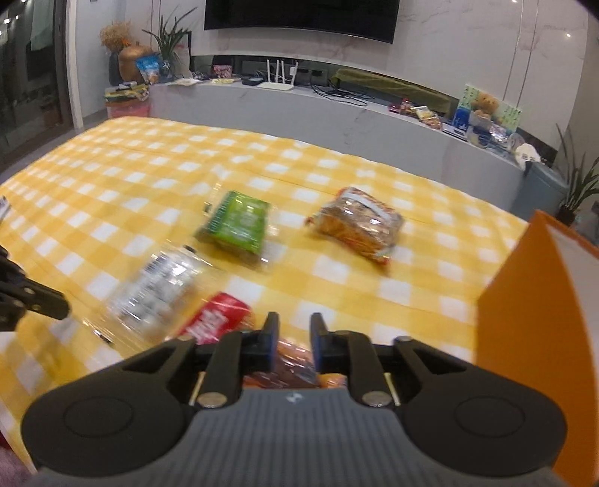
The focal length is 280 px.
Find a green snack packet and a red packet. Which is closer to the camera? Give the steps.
Green snack packet: at (238, 224), depth ≈ 24.0 cm
Red packet: at (223, 315), depth ≈ 18.2 cm
Compare the depths: 18.2 < 24.0
Closer to the camera: red packet
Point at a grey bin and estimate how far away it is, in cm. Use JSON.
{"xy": [531, 196], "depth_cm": 99.1}
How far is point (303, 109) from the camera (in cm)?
137.0
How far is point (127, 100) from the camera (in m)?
1.511
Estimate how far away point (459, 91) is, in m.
1.179
